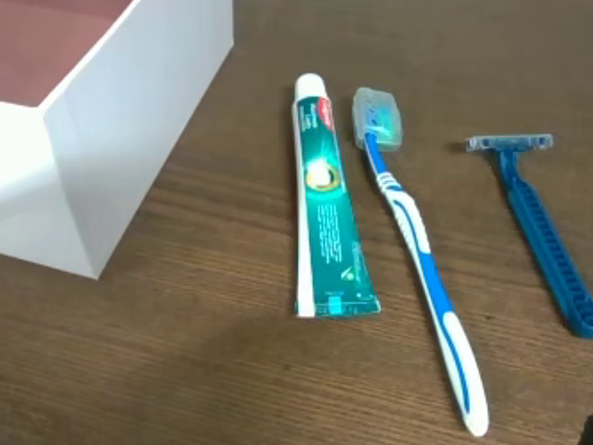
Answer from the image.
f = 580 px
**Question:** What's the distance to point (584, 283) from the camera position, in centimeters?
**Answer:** 27 centimeters from the camera.

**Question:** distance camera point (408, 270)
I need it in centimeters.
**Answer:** It's about 27 centimeters away.

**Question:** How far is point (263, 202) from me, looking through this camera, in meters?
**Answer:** Close to 0.29 meters.

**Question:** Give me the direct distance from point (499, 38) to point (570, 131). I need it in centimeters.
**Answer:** ~9 centimeters

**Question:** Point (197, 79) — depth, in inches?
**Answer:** Depth: 12 inches.

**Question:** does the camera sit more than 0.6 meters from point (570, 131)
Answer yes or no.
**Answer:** no

